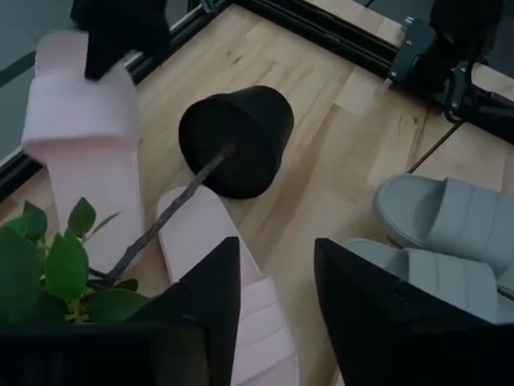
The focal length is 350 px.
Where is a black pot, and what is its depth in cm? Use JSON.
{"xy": [242, 118], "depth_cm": 34.5}
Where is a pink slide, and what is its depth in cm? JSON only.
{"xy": [199, 225], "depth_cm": 36.8}
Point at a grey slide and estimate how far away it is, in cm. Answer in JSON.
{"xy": [450, 218], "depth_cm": 34.4}
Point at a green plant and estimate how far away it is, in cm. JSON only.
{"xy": [24, 285], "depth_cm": 15.3}
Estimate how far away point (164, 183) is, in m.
0.416
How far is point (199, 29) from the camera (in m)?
0.578
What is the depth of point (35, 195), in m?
0.378
